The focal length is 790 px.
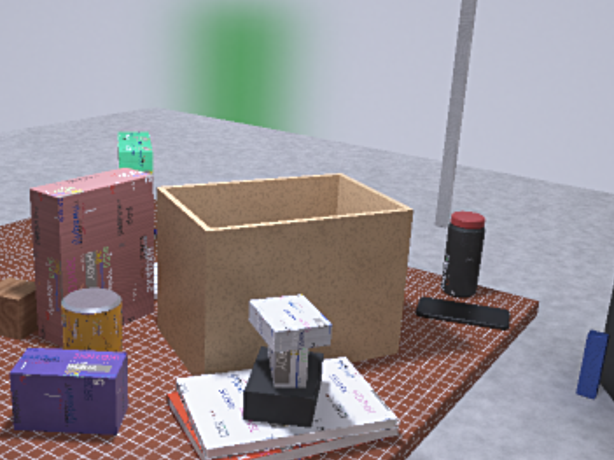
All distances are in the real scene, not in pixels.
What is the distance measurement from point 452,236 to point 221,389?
54.2 centimetres

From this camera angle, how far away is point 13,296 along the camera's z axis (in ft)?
3.638

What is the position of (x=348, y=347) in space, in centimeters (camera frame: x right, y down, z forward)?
(5.9, 16.5, 110.2)

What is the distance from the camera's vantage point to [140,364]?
1073 mm

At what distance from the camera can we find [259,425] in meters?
0.891

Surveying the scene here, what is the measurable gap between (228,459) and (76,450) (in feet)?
0.576

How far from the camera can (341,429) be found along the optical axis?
901 millimetres

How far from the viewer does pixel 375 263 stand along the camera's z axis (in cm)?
107.7

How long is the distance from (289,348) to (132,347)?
335 mm

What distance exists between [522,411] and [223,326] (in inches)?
73.43

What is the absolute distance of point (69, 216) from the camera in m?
1.051

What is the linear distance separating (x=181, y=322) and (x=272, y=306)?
201mm

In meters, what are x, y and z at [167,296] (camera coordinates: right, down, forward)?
(-0.199, 0.095, 1.119)

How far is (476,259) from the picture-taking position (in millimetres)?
1337

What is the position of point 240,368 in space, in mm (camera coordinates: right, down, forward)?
(-87, 182, 1028)

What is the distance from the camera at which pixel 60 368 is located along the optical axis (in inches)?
35.44

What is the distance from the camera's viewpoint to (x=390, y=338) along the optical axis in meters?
1.134
